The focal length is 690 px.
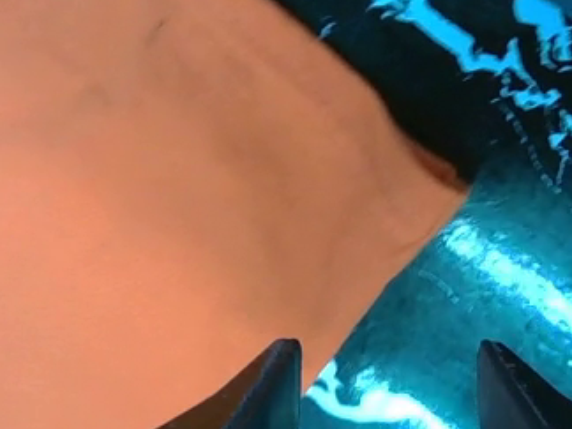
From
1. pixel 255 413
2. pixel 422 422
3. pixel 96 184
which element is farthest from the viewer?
pixel 96 184

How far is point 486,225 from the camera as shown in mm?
191

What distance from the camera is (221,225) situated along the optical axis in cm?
22.7

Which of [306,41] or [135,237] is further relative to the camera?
[135,237]

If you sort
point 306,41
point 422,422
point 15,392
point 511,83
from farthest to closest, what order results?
point 15,392 > point 422,422 > point 306,41 > point 511,83

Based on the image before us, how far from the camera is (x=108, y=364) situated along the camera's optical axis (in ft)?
0.89

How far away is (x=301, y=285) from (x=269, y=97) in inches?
2.31

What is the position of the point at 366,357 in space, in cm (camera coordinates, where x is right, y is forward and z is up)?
(2.6, 22.3, -4.7)

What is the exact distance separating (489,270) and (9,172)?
0.17m

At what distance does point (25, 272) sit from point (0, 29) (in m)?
0.09

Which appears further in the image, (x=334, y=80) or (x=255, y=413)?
(x=334, y=80)

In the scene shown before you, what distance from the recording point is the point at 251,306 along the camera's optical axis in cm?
23.3

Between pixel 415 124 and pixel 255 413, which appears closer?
pixel 255 413

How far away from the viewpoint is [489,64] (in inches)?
6.96

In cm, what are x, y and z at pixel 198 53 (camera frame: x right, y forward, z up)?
(-2.4, 21.0, 4.6)

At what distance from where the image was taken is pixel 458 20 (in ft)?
0.58

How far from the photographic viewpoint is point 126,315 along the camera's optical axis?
25.8 cm

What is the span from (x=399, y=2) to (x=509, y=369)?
0.342 ft

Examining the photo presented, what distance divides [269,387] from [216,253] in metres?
0.12

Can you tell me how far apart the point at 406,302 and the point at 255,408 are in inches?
4.40

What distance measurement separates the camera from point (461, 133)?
0.610 feet

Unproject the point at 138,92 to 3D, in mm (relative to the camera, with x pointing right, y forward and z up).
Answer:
(-44, 223, 37)

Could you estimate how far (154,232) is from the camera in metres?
0.24
